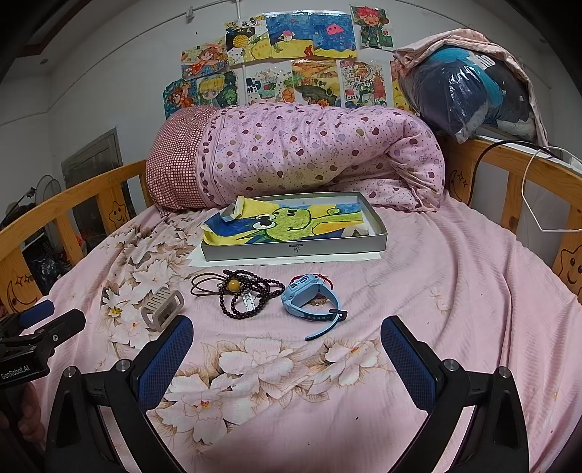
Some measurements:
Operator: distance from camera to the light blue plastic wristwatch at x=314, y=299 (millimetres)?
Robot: 302mm
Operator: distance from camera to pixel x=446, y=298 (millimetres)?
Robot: 239mm
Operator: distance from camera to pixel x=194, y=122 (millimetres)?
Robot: 624mm
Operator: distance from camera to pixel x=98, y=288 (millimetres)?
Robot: 350mm
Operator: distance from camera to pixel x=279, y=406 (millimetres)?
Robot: 173mm
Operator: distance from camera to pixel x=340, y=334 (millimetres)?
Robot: 240mm
